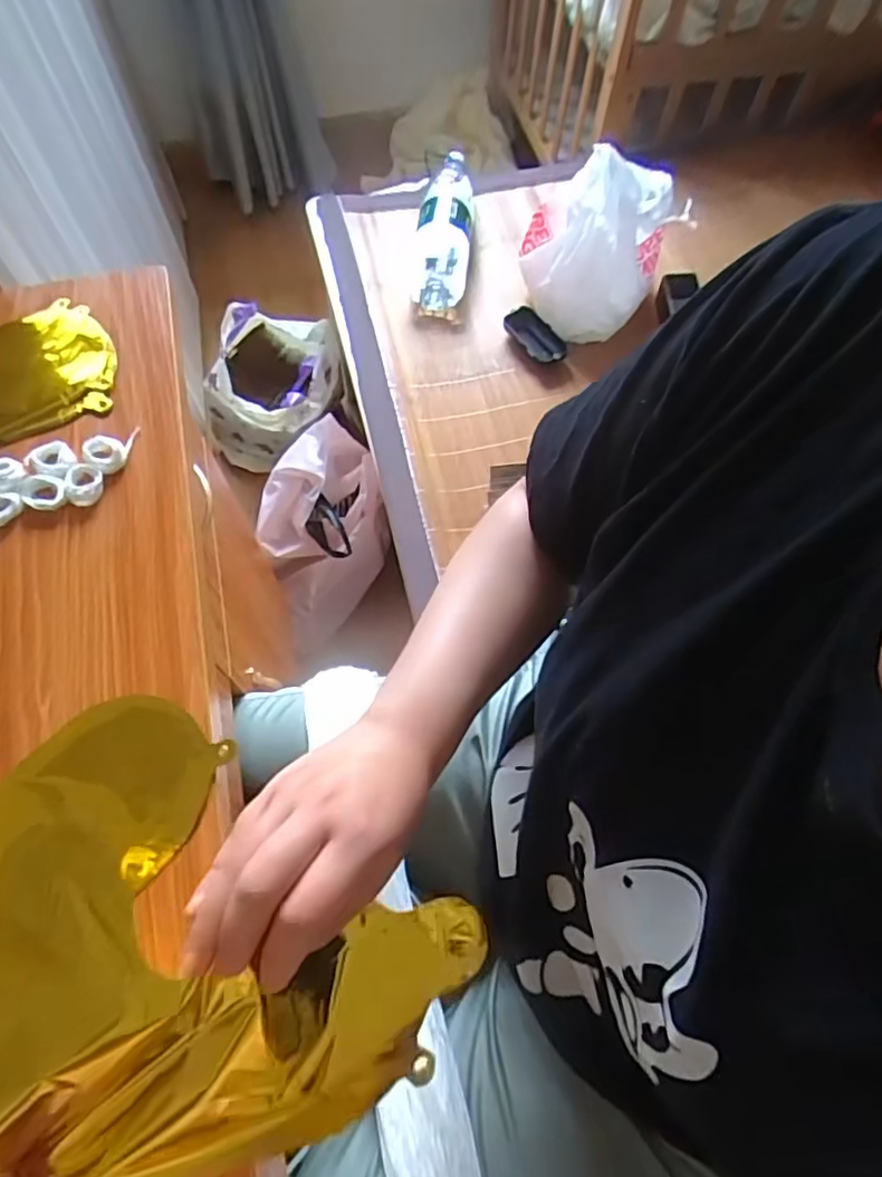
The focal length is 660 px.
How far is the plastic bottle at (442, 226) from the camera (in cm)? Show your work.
Endpoints: (454, 150), (434, 319)
True size ≈ 27.7 cm
Size in the image = sqrt((454 - 434)^2 + (319 - 150)^2) = 170 px
Distance from the camera = focal length * true size / size in the image = 660 * 27.7 / 170 = 107.5 cm
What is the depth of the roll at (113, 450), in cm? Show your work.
Endpoints: (81, 448), (133, 448)
True size ≈ 3.9 cm
Size in the image = 133 - 81 = 52 px
Distance from the camera = focal length * true size / size in the image = 660 * 3.9 / 52 = 49.5 cm
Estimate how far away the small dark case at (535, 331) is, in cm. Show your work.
Endpoints: (511, 311), (558, 362)
True size ≈ 10.3 cm
Size in the image = sqrt((558 - 511)^2 + (362 - 311)^2) = 69 px
Distance from the camera = focal length * true size / size in the image = 660 * 10.3 / 69 = 98.5 cm
